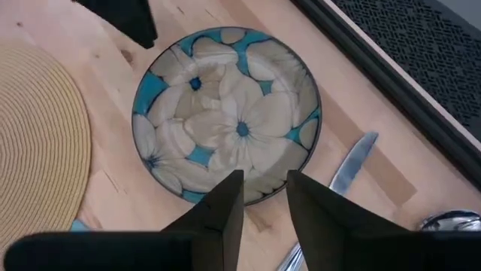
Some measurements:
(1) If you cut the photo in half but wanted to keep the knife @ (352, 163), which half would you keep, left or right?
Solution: Right
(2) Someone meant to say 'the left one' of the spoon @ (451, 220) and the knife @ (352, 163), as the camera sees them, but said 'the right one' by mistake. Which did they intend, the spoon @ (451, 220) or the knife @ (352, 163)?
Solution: The knife
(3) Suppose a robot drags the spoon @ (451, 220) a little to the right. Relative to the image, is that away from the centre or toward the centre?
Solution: Away from the centre
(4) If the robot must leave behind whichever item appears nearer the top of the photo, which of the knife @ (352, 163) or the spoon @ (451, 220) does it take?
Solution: The spoon
